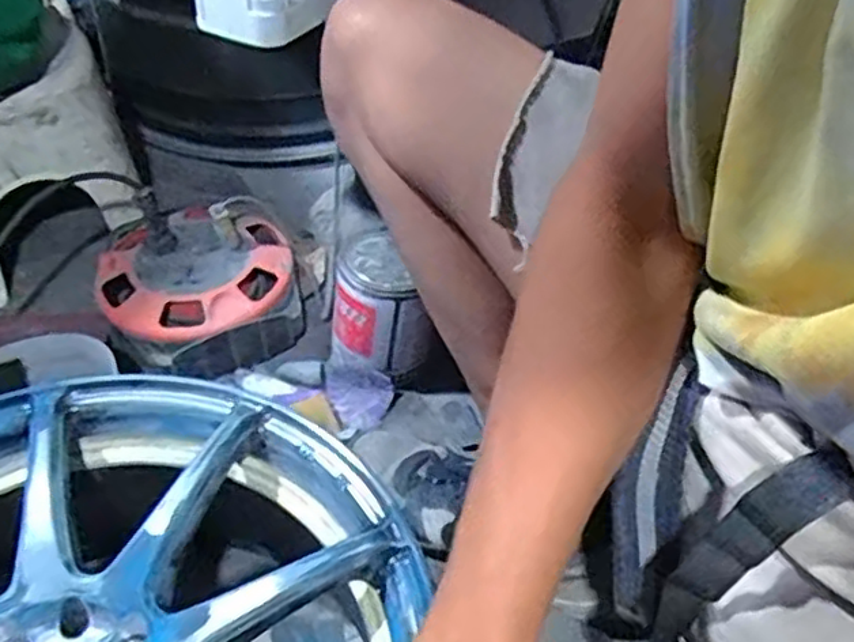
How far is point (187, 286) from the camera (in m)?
0.793
